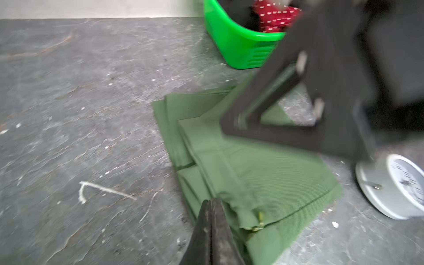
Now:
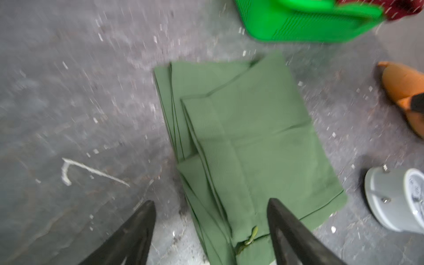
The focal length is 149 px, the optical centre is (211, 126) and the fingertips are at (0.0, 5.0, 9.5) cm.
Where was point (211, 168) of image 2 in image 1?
[208, 173]
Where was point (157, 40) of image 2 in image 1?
[155, 80]
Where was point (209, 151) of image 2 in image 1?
[203, 159]
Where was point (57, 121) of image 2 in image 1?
[75, 151]
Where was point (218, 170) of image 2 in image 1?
[214, 174]
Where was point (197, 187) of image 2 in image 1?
[195, 192]
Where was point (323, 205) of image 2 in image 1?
[319, 195]
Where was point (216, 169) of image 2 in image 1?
[212, 173]
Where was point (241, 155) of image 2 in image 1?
[233, 160]
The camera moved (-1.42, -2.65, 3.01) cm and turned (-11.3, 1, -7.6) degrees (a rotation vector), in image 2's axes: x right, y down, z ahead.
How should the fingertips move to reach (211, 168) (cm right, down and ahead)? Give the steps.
Match in image 1: (208, 173)
Lens distortion: small
With the camera's turn undone = (208, 173) rotated by (11.3, -1, 7.6) degrees = (202, 141)
Parallax in y = 141 − 168 = -27 px
Pixels from centre = 141 − 126 = 15 px
Depth = (focal length × move down − pixels from centre × move ahead) / parallax = (149 × (-2.65) − 15 × 3.01) / (-27) = (-394.85 − 45.15) / (-27) = -440 / (-27) = 16.3 cm
Right of the camera ≈ 0.0 cm
Down from the camera ≈ 4.3 cm
From the fingertips = (right, down, depth) − fingertips = (0.0, 4.3, 16.3) − (0.0, 5.0, 9.5) = (0.0, -0.7, 6.8) cm
Would the fingertips close on that exact spot? no
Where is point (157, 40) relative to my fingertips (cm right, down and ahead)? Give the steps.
Match in image 1: (155, 80)
Lens distortion: small
With the camera's turn undone = (155, 80) rotated by (11.3, -1, 7.6) degrees = (156, 37)
Parallax in y = 37 − 40 = -3 px, too small to triangulate
Depth ≈ 23.0 cm
Right of the camera ≈ -8.4 cm
Down from the camera ≈ -12.4 cm
From the fingertips = (right, down, depth) − fingertips = (-8.4, -12.4, 23.0) − (0.0, 5.0, 9.5) = (-8.4, -17.4, 13.5) cm
Would the fingertips close on that exact spot? no
